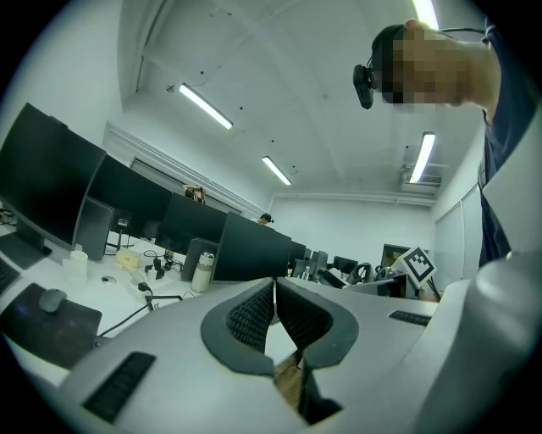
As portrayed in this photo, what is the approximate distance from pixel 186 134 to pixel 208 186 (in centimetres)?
146.1

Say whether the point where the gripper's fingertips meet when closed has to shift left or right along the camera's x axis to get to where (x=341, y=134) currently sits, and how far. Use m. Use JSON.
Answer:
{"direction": "right", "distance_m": 1.409}

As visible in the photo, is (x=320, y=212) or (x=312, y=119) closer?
(x=312, y=119)

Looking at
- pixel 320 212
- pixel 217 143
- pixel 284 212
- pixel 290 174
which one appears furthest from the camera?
pixel 284 212

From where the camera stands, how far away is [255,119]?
2.437 meters

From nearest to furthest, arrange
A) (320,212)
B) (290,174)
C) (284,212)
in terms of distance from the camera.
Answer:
(320,212)
(290,174)
(284,212)

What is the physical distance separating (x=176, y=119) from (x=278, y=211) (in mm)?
4121

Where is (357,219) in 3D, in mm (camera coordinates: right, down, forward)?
(2375, 72, 3148)

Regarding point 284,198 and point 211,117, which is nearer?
point 211,117

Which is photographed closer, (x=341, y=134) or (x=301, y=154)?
(x=341, y=134)

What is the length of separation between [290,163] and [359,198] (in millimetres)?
2216

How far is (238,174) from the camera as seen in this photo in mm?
3801

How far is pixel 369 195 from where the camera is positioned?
113.62 inches

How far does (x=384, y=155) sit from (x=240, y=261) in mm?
3424

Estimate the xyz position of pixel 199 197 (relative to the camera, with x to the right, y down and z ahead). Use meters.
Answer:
(-1.468, -0.396, 2.389)

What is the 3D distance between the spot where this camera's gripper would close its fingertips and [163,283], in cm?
65.0

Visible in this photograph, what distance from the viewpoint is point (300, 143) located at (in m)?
2.785

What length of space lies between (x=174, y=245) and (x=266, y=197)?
13.874 ft

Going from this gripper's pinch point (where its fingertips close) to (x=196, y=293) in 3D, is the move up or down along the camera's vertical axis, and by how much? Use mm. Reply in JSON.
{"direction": "down", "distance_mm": 326}

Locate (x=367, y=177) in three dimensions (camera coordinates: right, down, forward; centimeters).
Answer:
(264.1, -107.1, 295.4)

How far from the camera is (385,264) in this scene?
232.5 cm

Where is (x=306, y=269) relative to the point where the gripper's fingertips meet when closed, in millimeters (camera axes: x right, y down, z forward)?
(403, 575, 1327)

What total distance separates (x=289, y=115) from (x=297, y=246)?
8.040 feet

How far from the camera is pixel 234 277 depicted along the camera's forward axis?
0.540 metres

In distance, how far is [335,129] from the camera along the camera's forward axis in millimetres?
2086

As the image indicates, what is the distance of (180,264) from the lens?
729 mm

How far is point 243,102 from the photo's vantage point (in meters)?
2.037
